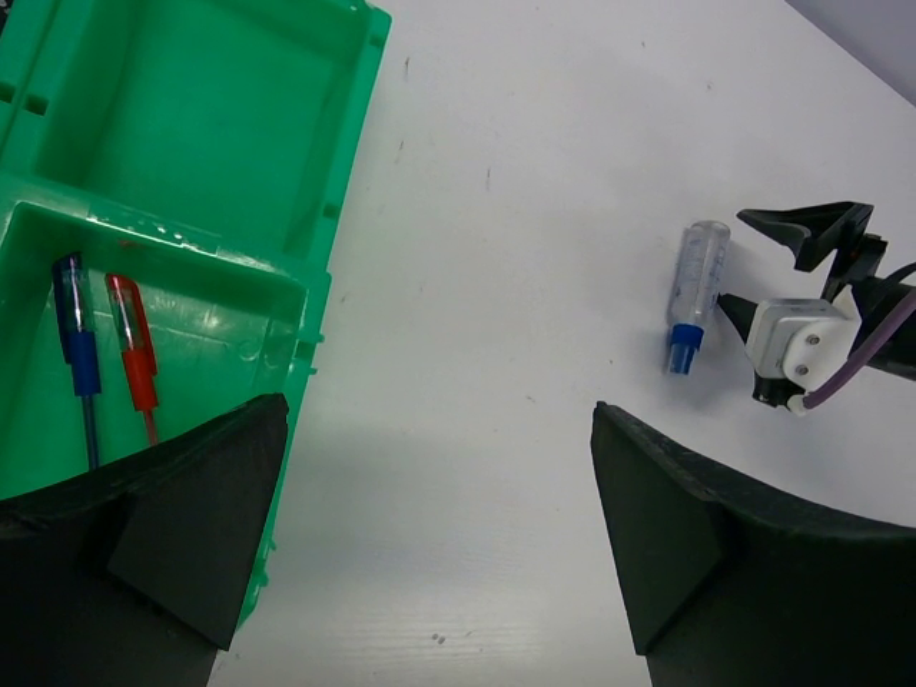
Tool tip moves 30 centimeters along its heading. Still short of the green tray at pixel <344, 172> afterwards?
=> nope
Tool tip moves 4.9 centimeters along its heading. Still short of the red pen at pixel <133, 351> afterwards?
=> yep
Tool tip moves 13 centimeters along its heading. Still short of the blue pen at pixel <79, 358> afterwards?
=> nope
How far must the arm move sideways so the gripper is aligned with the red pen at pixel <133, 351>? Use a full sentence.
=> The left-right offset of the red pen at pixel <133, 351> with respect to the end effector is 14.6 centimeters left.
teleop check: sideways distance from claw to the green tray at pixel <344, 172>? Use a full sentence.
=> Lining my fingers up with the green tray at pixel <344, 172> takes a sideways move of 4.6 centimeters left.
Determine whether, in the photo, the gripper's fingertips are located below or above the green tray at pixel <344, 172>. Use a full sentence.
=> The gripper's fingertips appear below the green tray at pixel <344, 172> in the photo.
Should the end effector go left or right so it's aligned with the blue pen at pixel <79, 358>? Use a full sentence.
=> In the photo, the blue pen at pixel <79, 358> is found to the left of the gripper.
